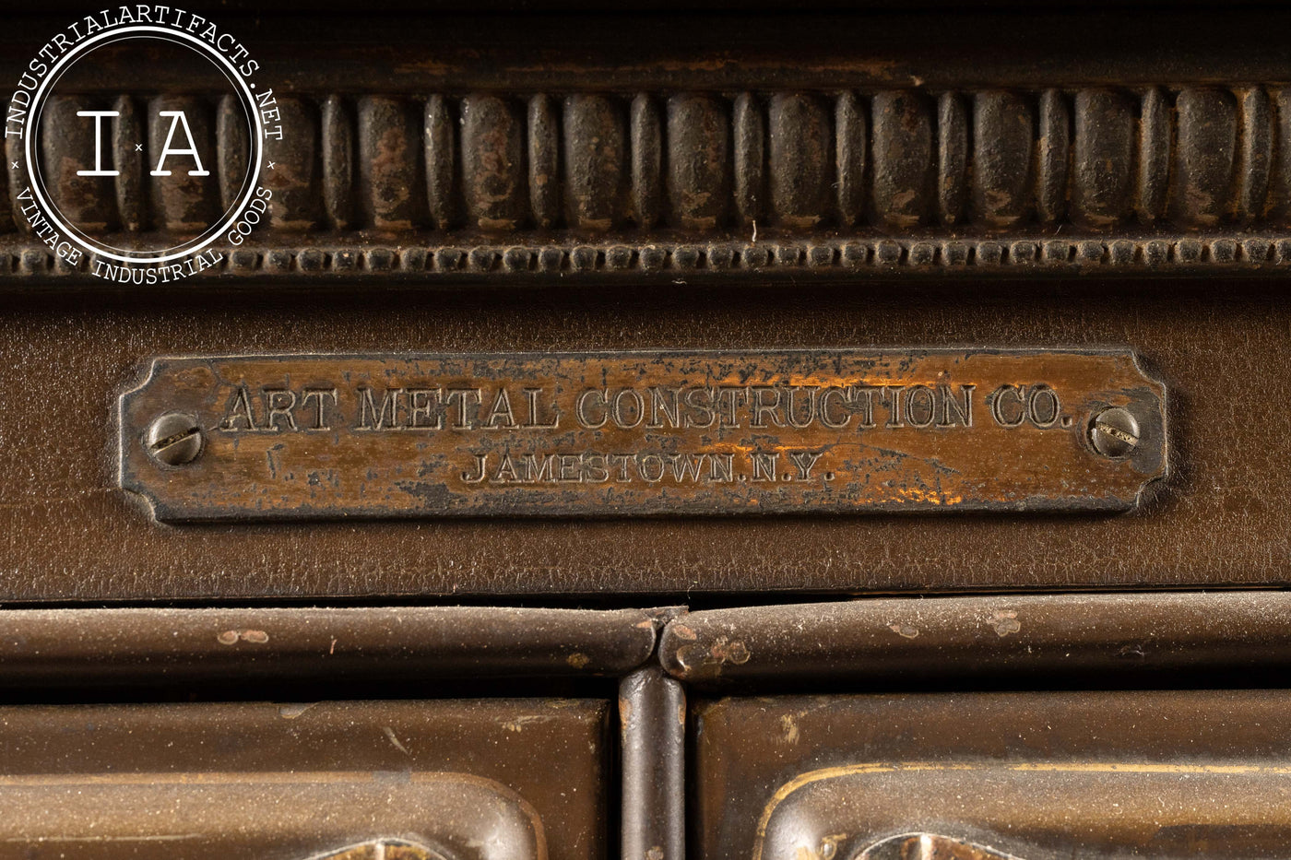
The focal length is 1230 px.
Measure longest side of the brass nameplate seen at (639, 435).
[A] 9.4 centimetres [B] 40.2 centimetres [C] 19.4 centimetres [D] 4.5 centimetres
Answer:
[A]
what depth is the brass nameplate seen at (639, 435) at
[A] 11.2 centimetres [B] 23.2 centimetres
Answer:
[A]
